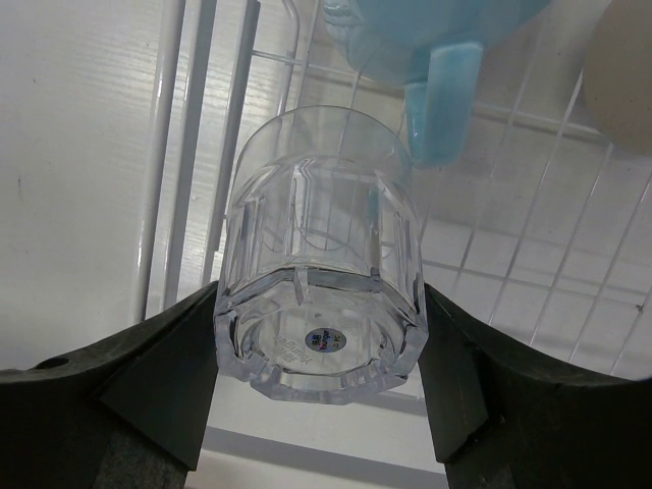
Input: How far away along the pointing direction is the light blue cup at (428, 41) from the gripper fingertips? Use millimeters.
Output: 27mm.
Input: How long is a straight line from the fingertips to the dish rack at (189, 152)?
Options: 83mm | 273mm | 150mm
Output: 150mm
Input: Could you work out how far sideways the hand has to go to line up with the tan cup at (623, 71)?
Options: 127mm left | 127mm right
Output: 127mm right
